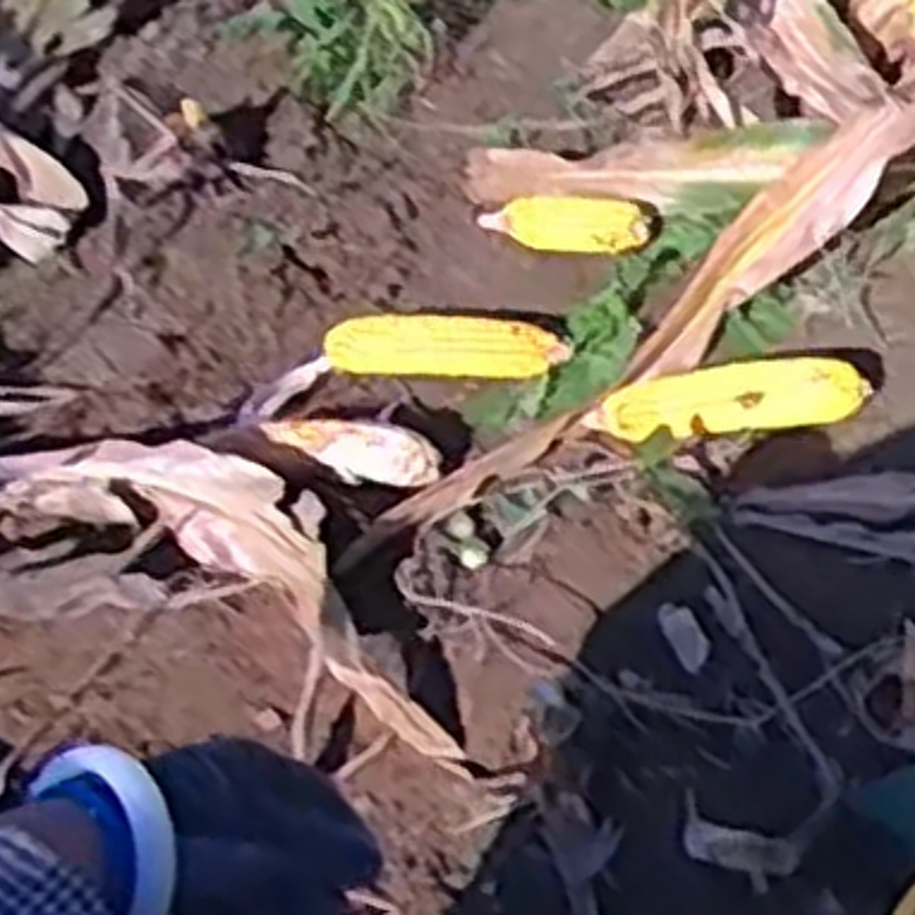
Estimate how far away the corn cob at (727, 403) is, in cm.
131.6
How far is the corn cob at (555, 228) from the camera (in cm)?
151.7
